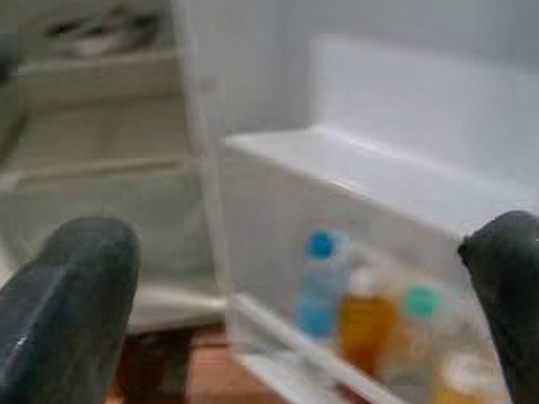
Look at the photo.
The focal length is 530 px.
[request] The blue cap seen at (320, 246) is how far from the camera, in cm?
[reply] The distance between the lens and the blue cap seen at (320, 246) is 55.8 cm.
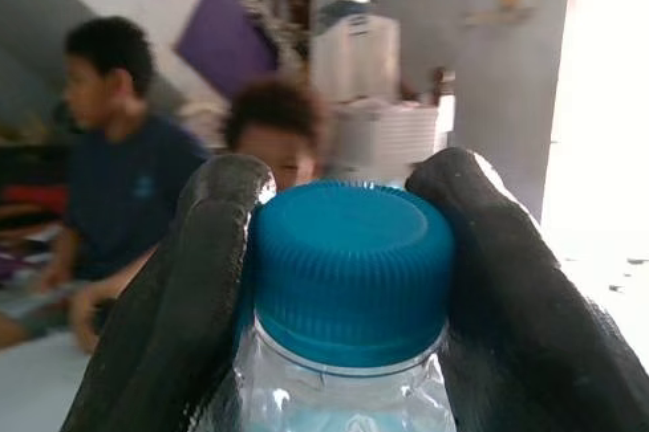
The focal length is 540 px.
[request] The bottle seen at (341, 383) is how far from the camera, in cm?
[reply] The distance between the lens and the bottle seen at (341, 383) is 7.4 cm.
